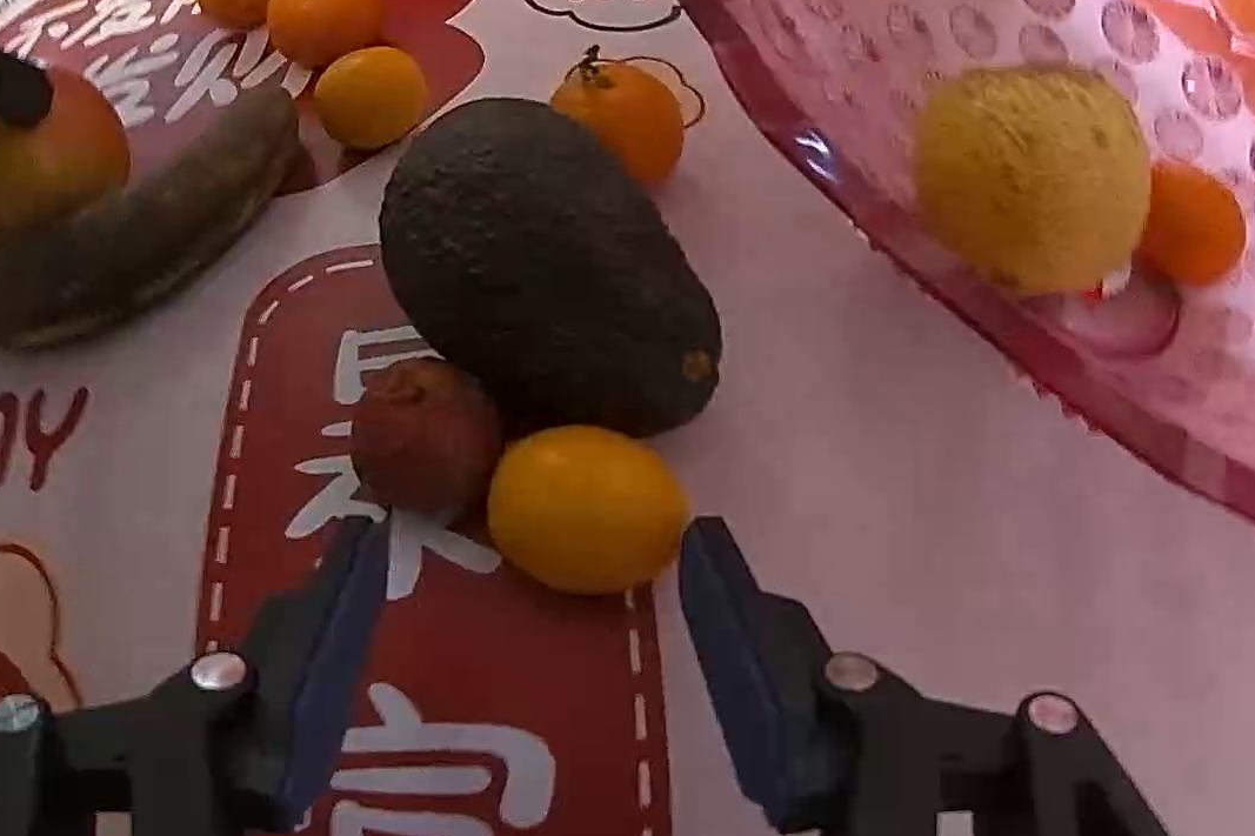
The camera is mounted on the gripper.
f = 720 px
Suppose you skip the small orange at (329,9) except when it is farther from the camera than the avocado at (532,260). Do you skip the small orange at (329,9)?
no

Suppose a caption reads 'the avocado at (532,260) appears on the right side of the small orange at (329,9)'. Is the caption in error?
no

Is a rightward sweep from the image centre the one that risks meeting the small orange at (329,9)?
no

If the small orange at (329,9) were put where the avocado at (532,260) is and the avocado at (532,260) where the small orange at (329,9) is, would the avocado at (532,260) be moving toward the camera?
no

